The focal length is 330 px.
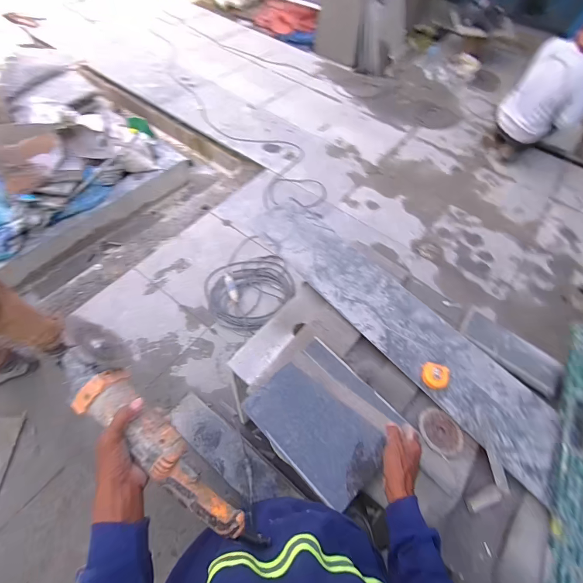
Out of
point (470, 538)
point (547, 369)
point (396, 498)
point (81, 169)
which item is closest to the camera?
point (396, 498)

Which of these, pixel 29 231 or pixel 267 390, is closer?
pixel 267 390

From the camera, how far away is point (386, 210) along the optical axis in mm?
2198

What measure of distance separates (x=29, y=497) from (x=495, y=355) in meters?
1.73

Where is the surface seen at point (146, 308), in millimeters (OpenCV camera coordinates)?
(-775, 92, 1744)

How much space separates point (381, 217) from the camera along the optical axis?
85.99 inches

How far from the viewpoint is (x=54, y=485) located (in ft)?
4.27

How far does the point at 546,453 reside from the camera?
2.424 ft

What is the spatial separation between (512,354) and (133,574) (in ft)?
3.07

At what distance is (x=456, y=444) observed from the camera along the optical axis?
29.34 inches

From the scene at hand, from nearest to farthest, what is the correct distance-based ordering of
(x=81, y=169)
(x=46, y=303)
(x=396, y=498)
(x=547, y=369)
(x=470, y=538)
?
(x=396, y=498) < (x=470, y=538) < (x=547, y=369) < (x=46, y=303) < (x=81, y=169)

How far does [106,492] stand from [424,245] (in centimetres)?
209.4

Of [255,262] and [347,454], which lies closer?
[347,454]

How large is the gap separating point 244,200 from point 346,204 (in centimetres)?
69.4

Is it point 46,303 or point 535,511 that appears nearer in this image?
point 535,511

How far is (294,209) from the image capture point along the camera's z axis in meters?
1.10

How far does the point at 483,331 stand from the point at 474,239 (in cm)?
150.0

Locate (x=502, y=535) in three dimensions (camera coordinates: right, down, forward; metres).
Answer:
(0.441, 0.512, 0.684)

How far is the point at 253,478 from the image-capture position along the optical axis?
1.31m

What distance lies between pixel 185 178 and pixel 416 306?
2.07m

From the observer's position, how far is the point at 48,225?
1.93 m

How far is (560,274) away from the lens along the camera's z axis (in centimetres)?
210.3

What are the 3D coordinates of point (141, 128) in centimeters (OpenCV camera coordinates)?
(-106.8, -115.8, 231.9)
